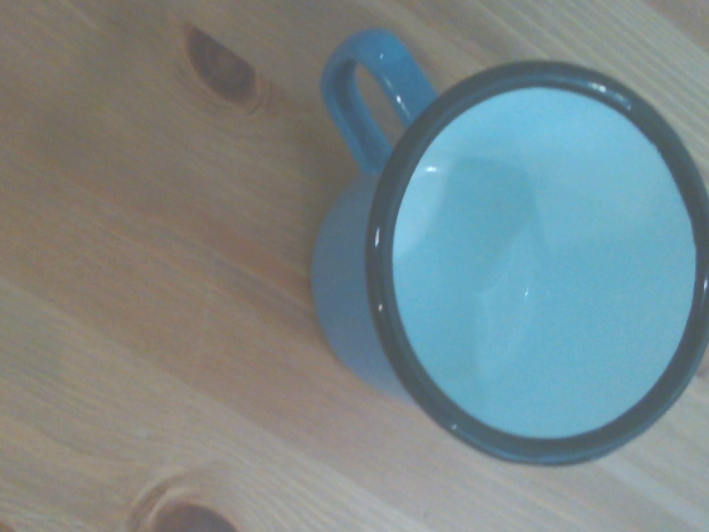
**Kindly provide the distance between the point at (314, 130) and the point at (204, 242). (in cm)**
5.0cm

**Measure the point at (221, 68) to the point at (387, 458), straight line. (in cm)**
13.4cm

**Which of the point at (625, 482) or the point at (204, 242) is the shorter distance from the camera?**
the point at (204, 242)

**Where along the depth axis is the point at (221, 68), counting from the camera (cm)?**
23.6cm

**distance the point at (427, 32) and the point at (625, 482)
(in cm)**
16.9cm

